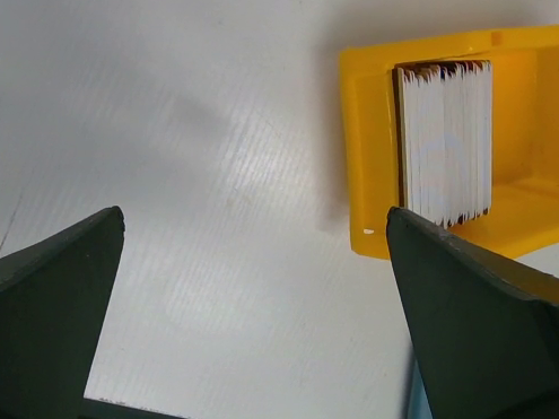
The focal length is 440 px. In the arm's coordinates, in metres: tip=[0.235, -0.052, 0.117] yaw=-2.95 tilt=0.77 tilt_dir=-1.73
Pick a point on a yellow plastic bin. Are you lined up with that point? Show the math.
Yellow plastic bin: at (553, 71)
Where the gripper would land if lowered vertically: (196, 164)
Offset right in the picture ≈ 0.244 m
Offset up in the picture ≈ 0.055 m
Picture right, in the arm's axes = (cos(yaw), sin(yaw)) = (cos(-2.95), sin(-2.95)) = (-0.982, -0.190)
Picture up, in the arm's axes = (-sin(yaw), cos(yaw)) = (0.190, -0.982)
Move = offset right × picture right + offset up × picture up = 0.244 × (-0.982, -0.190) + 0.055 × (0.190, -0.982) = (-0.229, -0.100) m
Goal = tip + move = (0.235, -0.052) + (-0.229, -0.100) = (0.006, -0.152) m
Distance to move = √((-0.229)² + (-0.100)²) = 0.250 m
Lined up (within 0.02 m)? 0.250 ≥ 0.02, so no
